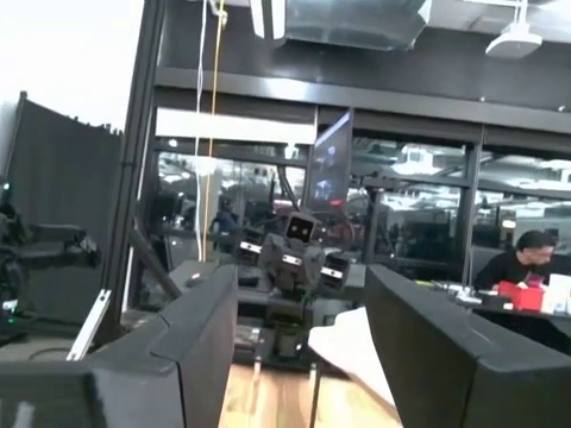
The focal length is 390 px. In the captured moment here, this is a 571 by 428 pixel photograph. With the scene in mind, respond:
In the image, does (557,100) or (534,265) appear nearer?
(534,265)

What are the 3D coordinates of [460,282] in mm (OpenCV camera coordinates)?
(1577, 617, 3524)

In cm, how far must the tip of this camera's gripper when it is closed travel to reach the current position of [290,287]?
65.3

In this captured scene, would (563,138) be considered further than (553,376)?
Yes

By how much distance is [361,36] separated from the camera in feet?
9.95

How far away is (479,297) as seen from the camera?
2433 millimetres

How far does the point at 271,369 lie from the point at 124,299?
334 millimetres

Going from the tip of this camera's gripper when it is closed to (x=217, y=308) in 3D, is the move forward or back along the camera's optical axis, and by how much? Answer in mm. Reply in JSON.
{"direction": "back", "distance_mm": 31}

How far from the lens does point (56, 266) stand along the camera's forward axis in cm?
88.5

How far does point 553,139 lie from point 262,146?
2580 millimetres

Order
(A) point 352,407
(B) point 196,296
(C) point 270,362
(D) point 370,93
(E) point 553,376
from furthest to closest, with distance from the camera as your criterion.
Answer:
(D) point 370,93 > (C) point 270,362 > (A) point 352,407 > (B) point 196,296 > (E) point 553,376

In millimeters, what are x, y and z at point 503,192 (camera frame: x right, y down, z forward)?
(1983, -200, 3569)

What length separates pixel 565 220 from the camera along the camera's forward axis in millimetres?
3562

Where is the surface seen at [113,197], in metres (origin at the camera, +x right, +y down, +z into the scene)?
(-0.355, -0.033, 0.781)

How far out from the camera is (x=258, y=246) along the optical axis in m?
0.64

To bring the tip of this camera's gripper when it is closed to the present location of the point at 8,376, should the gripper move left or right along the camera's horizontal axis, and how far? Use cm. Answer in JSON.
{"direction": "left", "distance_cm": 3.2}

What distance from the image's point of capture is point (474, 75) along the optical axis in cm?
331.4

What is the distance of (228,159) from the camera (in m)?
3.46

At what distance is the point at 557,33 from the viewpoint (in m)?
3.22

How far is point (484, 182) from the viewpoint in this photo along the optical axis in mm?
3573

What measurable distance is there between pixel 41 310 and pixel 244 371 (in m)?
0.47

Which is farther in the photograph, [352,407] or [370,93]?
[370,93]

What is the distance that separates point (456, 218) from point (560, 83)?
1403mm

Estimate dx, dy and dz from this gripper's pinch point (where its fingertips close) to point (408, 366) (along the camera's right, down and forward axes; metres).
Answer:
(0.020, 0.014, -0.027)

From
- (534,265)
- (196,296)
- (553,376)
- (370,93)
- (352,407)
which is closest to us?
(553,376)

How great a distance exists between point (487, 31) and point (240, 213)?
101.61 inches

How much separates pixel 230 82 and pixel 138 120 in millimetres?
2614
